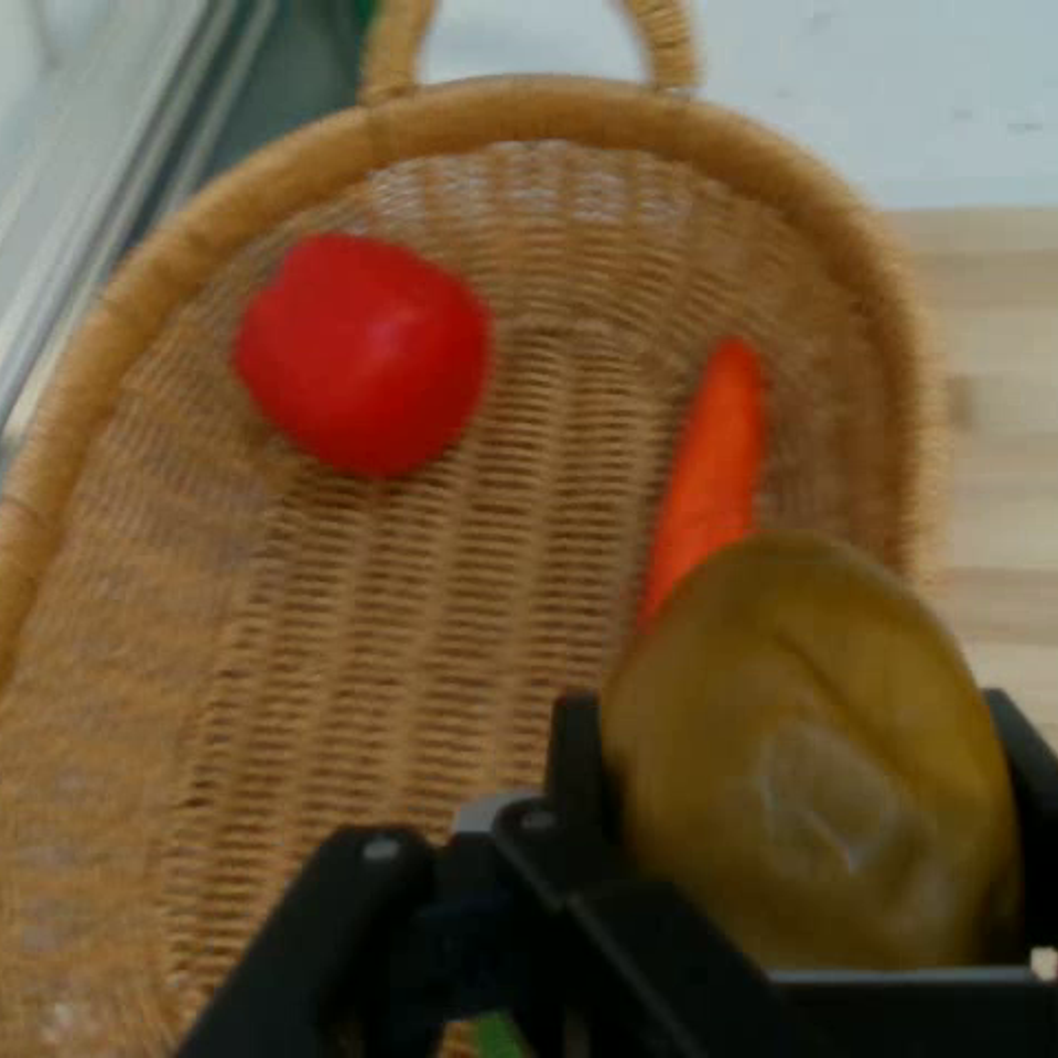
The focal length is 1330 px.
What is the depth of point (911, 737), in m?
0.15
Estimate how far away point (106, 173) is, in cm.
57.8
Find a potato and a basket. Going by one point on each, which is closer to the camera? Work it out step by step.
Potato: at (807, 761), depth ≈ 14.4 cm
Basket: at (159, 728), depth ≈ 41.1 cm
Compare the depths: 14.4 < 41.1
Closer to the camera: potato
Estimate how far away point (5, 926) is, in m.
0.36
